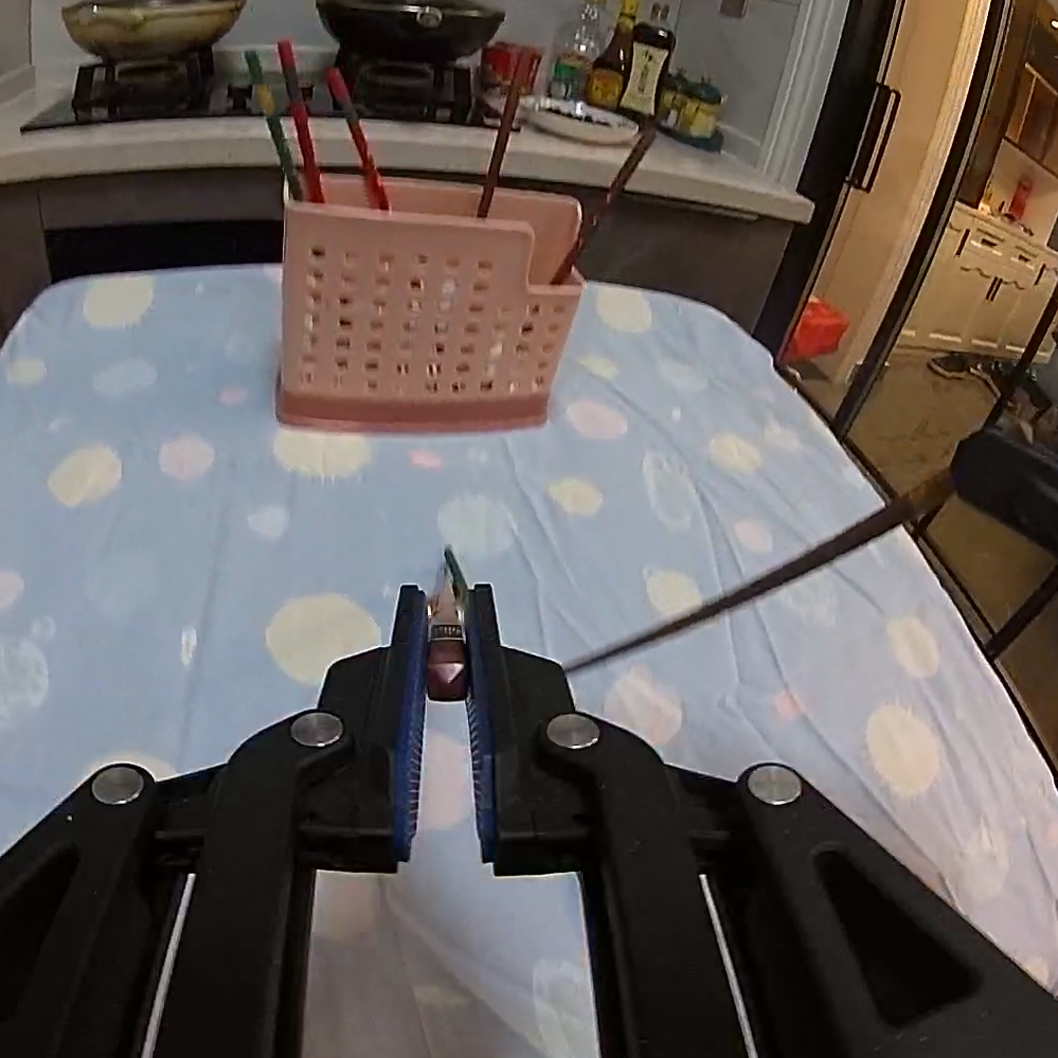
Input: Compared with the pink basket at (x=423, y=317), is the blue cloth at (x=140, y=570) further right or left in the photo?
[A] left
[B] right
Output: A
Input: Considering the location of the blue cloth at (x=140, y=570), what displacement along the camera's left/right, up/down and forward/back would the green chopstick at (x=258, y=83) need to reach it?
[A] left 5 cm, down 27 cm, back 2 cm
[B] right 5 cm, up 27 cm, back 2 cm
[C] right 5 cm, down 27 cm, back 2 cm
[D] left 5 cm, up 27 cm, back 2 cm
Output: A
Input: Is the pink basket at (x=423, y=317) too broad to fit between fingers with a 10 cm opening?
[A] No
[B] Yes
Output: B
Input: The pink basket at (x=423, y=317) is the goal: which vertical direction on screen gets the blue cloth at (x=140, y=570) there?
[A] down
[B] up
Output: B
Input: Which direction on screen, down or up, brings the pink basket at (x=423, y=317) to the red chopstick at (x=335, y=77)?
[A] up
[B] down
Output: A
